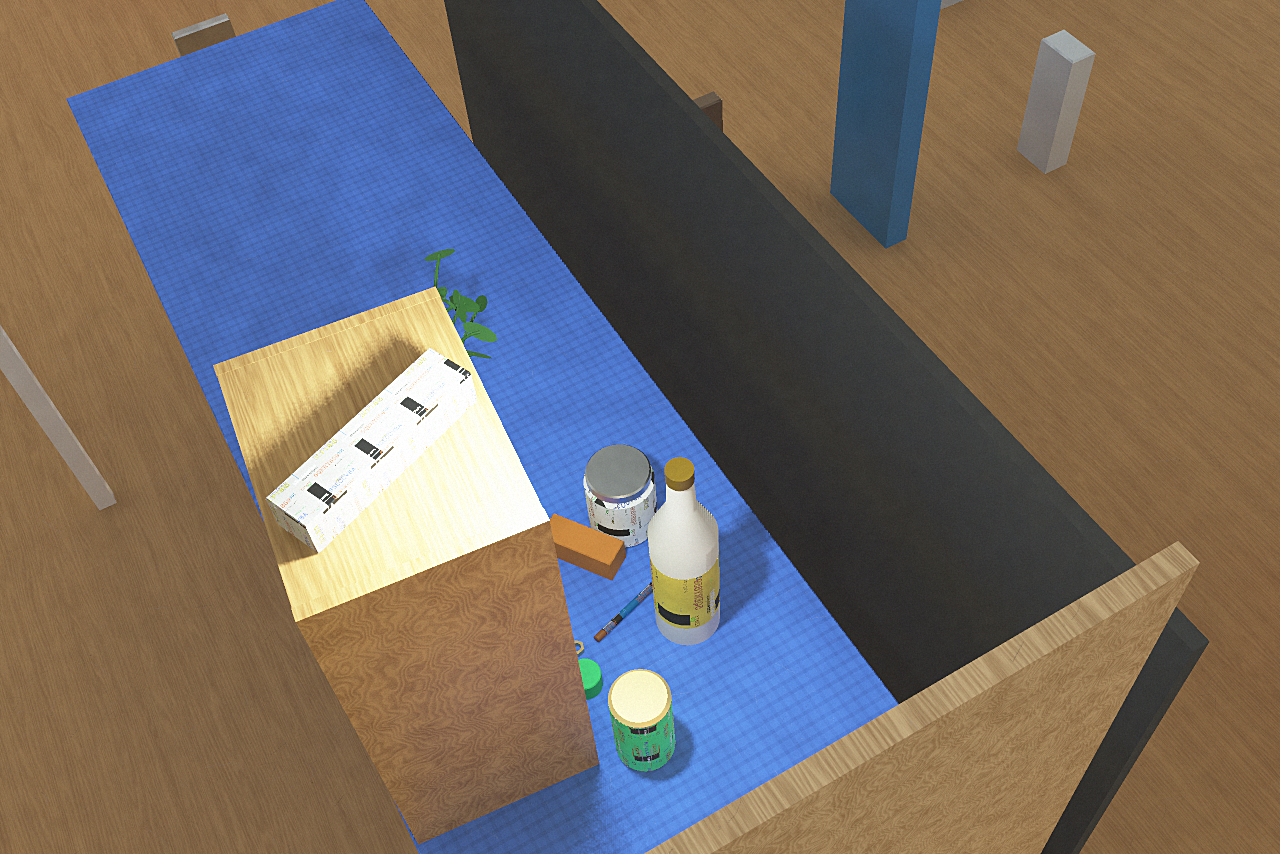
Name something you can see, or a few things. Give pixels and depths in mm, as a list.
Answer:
- box (372, 450): 1047 mm
- jar (620, 493): 1517 mm

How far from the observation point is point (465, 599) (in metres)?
1.08

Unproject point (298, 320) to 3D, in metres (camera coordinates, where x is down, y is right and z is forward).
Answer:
(-0.152, -0.488, 1.863)

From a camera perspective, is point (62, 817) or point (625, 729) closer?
point (625, 729)

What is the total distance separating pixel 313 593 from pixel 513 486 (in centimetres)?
17.9

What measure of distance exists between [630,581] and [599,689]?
0.490 ft

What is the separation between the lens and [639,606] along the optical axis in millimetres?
1551

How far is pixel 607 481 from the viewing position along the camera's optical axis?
1528mm

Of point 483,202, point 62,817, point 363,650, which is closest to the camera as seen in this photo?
point 363,650

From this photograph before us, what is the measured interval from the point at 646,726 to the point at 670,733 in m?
0.06

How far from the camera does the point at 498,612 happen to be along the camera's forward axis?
43.87 inches

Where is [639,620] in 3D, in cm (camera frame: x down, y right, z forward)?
(22.9, -0.1, 153.9)

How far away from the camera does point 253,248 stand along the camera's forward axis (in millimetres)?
1957

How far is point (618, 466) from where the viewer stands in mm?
1540

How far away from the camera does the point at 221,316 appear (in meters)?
1.88

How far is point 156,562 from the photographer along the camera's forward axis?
107.35 inches

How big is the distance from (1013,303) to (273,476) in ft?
7.51

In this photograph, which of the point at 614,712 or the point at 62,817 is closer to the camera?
the point at 614,712
